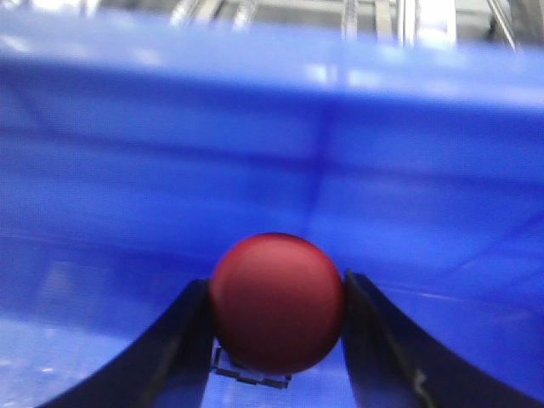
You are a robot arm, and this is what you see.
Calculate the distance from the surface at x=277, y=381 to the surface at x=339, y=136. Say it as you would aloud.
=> Ninety-six millimetres
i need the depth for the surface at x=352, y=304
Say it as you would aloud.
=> One hundred three millimetres
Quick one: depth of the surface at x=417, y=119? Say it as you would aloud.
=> Ninety-one millimetres
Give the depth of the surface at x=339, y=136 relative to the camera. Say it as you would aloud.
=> One hundred millimetres
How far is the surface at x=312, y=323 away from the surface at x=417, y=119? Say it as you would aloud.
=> Fifty-three millimetres
